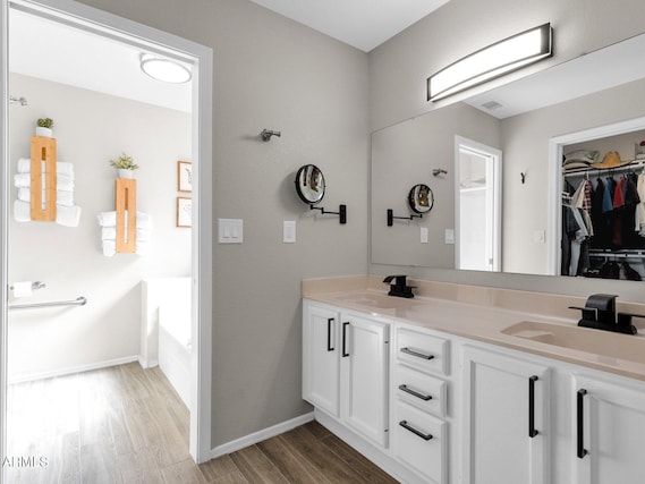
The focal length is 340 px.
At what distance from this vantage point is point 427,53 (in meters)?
2.08

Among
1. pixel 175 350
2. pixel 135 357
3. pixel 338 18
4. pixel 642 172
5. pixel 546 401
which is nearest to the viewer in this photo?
pixel 546 401

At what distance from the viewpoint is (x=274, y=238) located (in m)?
2.07

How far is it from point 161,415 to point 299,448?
1.02 m

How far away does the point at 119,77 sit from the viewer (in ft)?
9.60

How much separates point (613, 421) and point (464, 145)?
4.69 feet

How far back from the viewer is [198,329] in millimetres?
1820

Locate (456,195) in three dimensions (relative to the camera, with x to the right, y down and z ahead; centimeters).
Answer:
(78, -27, 198)

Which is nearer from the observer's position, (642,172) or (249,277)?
(642,172)

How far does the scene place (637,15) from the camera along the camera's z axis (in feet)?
4.28

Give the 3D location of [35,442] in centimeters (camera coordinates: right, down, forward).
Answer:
(-164, 115, 200)

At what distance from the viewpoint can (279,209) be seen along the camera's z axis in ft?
6.84

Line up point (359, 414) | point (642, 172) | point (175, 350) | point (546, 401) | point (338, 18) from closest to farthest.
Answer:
point (546, 401)
point (642, 172)
point (359, 414)
point (338, 18)
point (175, 350)

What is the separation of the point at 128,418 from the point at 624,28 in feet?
10.8

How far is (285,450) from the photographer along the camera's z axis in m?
1.92

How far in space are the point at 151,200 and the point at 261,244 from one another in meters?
2.02

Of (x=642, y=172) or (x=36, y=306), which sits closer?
(x=642, y=172)

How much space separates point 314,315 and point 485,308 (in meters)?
0.96

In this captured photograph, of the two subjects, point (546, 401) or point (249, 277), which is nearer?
point (546, 401)

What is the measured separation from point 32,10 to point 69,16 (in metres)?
0.13

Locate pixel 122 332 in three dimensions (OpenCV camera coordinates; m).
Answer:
(-1.89, 0.86, 3.31)

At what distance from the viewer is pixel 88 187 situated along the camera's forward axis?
3.13 m

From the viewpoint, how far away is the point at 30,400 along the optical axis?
8.34 ft
